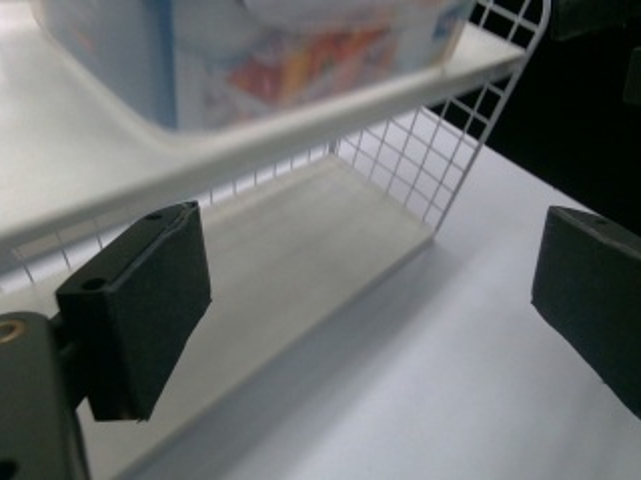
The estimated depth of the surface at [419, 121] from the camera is 24.0 inches.
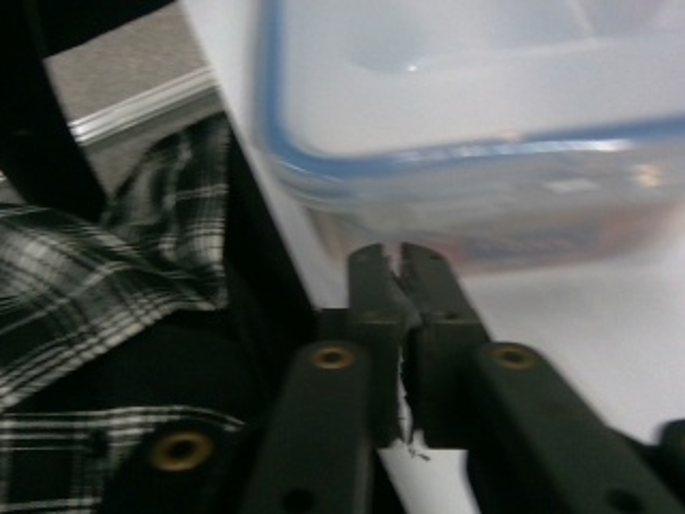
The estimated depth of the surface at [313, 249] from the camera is 6.5 inches.
